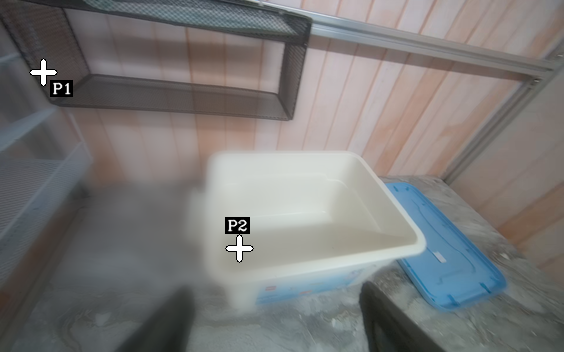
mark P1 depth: 24.0 cm
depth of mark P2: 42.6 cm
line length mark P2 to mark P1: 38.1 cm
